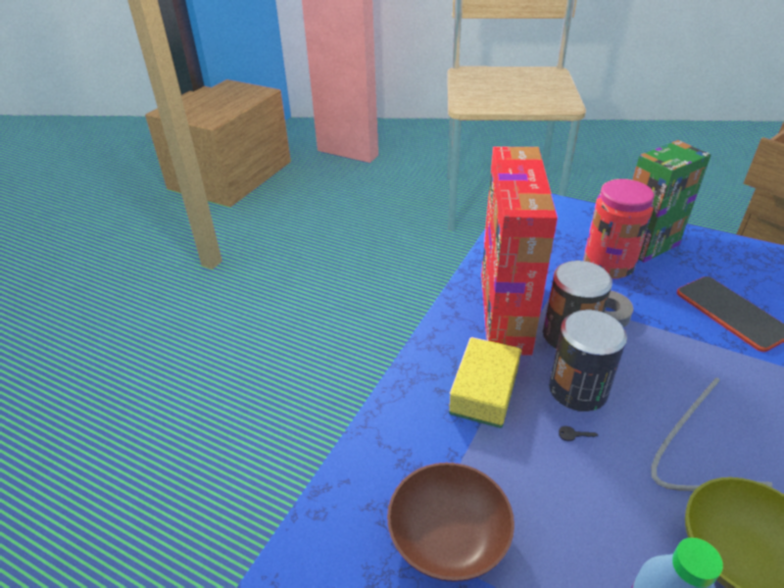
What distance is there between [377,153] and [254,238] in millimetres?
767

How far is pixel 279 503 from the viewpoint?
54.52 inches

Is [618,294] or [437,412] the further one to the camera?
[618,294]

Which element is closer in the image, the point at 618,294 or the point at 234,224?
the point at 618,294

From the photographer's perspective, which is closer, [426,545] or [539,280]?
[426,545]

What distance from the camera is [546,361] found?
81.6 cm

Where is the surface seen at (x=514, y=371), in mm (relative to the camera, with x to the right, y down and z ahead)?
(153, 97, 750)

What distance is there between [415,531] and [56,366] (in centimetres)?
148.4

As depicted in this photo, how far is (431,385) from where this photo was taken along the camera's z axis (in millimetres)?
787

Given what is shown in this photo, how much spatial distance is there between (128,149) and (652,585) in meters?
2.87

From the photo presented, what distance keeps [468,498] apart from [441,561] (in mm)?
74

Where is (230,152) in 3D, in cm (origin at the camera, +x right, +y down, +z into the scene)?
(-61.1, -53.6, 228.1)

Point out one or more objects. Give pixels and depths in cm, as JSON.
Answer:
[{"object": "sponge", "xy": [484, 382], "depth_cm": 73.5}, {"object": "box", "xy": [516, 246], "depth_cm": 71.0}]

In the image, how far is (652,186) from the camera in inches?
35.87

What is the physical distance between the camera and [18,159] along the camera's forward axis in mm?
2731

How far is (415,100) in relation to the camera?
293.0 centimetres

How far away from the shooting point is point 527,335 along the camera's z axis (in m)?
0.80

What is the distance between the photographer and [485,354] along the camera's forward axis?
2.532ft
